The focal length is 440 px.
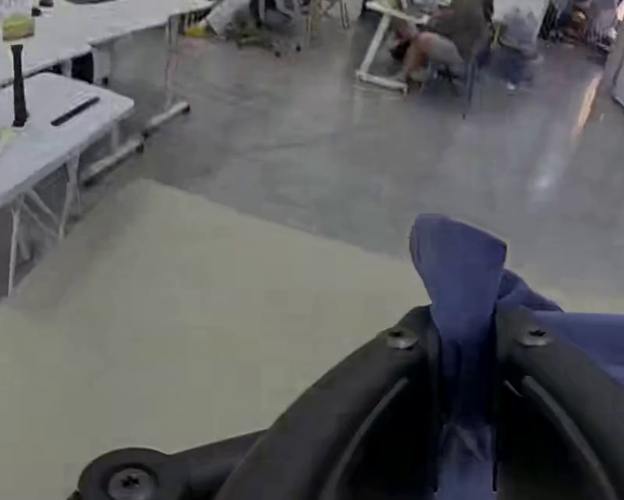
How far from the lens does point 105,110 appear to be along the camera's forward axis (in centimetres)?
125.3

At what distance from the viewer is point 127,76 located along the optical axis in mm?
3253

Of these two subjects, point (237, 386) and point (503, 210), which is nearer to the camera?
point (237, 386)

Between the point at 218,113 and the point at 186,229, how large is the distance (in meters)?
1.986

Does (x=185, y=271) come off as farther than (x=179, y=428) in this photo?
Yes

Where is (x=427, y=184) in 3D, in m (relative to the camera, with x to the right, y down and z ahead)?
(0.740, -0.413, 2.766)

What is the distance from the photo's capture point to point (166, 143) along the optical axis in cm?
262.7

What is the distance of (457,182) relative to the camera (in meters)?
2.860

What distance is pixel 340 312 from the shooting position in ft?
3.807

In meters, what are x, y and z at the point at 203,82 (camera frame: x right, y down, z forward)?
(-0.932, -1.271, 3.421)

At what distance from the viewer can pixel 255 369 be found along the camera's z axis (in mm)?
992

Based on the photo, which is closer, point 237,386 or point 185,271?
point 237,386

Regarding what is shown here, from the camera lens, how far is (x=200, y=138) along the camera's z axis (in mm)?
2750

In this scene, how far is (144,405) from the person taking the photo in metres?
0.869

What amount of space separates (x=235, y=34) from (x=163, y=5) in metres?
2.216

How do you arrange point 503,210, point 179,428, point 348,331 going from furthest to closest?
point 503,210
point 348,331
point 179,428

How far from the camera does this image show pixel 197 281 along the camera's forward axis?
3.802 ft

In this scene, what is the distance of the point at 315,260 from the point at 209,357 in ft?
1.465

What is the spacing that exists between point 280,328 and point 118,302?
395 millimetres

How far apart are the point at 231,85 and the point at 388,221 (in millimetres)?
1913

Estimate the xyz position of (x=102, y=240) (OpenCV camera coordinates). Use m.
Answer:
(-0.586, 0.009, 1.194)

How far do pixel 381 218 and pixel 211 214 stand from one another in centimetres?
125.1

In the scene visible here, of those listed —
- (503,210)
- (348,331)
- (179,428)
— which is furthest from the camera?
(503,210)
